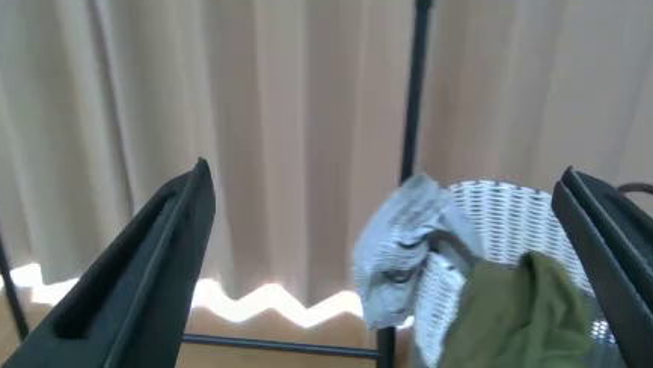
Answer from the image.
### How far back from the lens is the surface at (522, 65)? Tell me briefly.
35.8 inches or so.

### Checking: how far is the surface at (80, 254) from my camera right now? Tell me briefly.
44.8 inches or so.

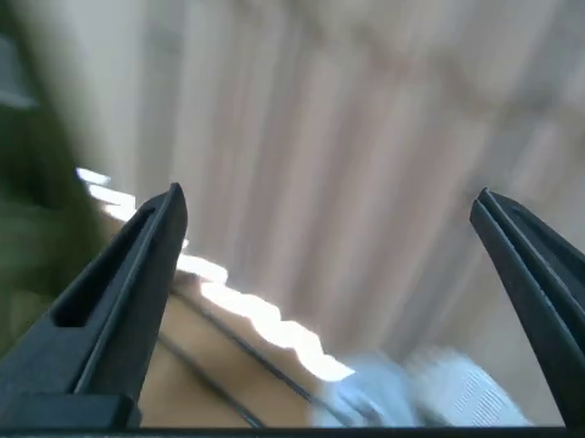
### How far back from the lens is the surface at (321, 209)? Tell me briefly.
39.5 inches or so.

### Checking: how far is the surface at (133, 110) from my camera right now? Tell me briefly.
48.6 inches or so.

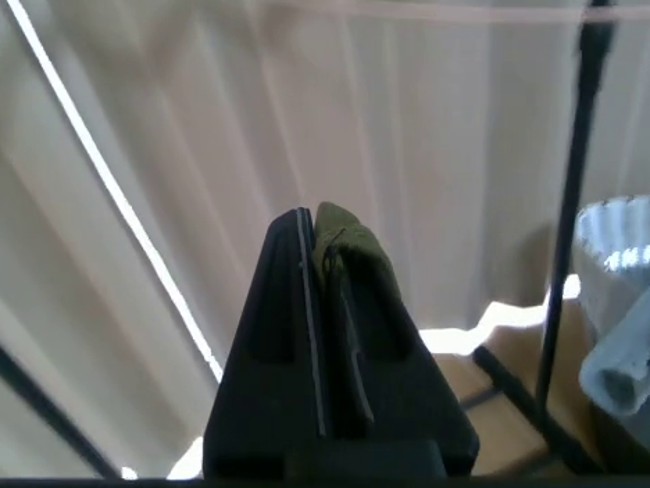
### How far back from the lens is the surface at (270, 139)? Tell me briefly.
26.4 inches or so.

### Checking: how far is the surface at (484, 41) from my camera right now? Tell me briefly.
28.3 inches or so.

